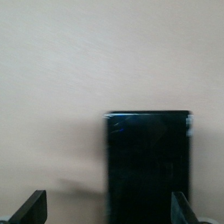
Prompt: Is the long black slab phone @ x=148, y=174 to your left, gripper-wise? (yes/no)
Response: no

